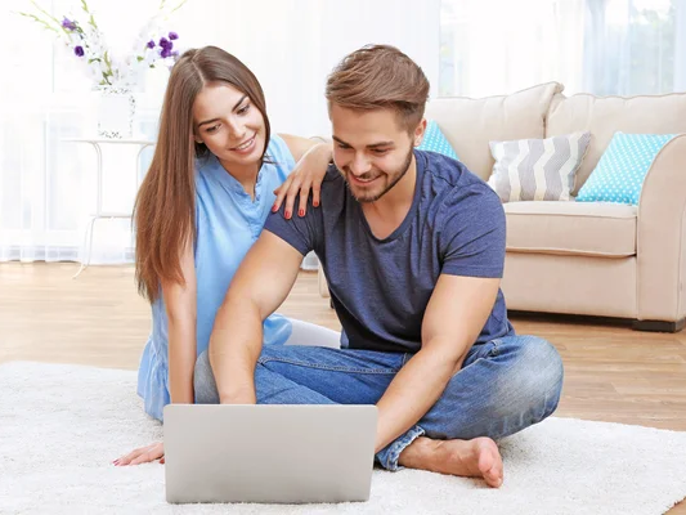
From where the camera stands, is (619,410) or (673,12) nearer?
(619,410)

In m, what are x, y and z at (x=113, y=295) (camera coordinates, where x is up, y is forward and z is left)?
(-0.16, 4.29, 0.96)

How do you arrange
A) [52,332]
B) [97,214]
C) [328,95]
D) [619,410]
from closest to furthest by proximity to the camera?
1. [328,95]
2. [619,410]
3. [52,332]
4. [97,214]

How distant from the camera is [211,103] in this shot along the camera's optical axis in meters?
1.87

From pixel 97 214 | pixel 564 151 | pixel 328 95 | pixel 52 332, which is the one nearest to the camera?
pixel 328 95

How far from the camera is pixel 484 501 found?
5.31 ft

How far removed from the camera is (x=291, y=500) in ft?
5.19

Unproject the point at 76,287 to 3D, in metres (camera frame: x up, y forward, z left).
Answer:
(-0.13, 4.54, 1.18)

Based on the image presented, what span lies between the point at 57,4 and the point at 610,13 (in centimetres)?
295

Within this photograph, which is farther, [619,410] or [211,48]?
[619,410]

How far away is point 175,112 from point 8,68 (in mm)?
4050

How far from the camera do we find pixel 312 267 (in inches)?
215

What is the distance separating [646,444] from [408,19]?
3.88m

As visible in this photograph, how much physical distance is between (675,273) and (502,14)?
7.92 ft

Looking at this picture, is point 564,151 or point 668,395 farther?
point 564,151

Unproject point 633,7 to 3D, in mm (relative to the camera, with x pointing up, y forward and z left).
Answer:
(1323, 5413, -1538)

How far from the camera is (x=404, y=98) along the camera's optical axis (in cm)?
170

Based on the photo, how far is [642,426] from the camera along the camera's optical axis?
7.12 feet

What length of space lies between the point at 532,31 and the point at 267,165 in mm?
3668

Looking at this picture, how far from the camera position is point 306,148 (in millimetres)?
2231

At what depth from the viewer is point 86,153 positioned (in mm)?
5625

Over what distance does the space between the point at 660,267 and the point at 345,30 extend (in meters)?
2.63

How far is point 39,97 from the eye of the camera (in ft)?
18.3
